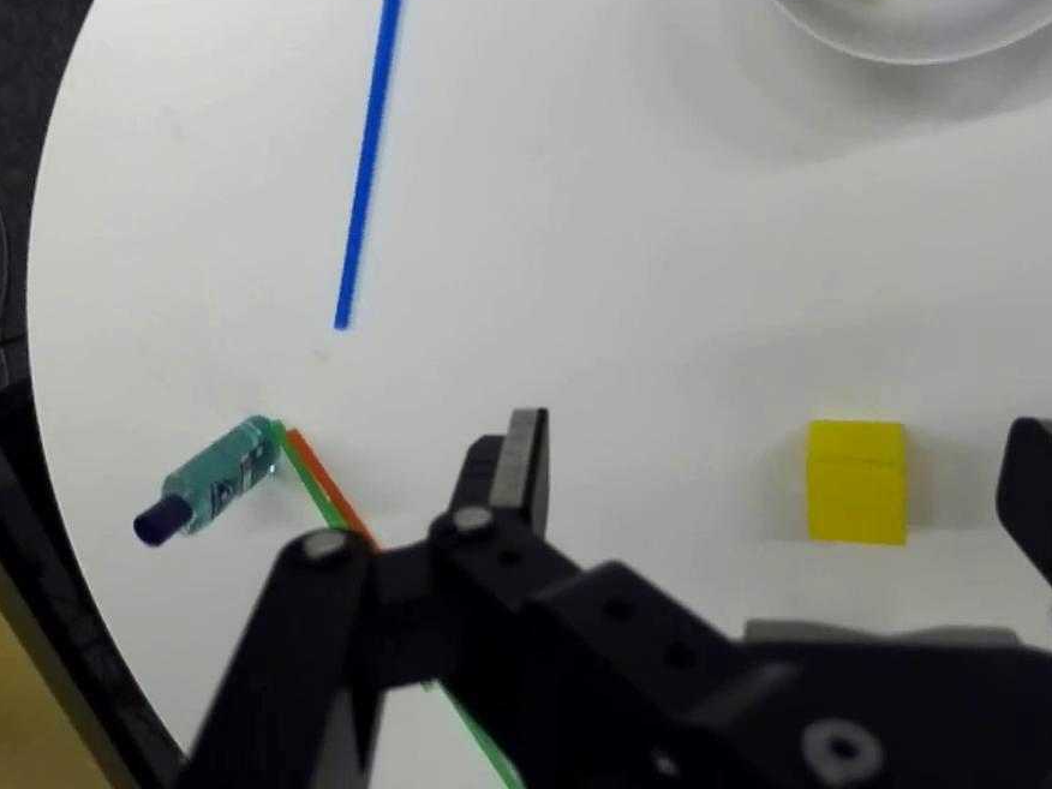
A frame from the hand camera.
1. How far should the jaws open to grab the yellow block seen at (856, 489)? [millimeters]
About 50mm across.
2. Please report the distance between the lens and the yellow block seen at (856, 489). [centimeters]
It's roughly 43.4cm from the lens.
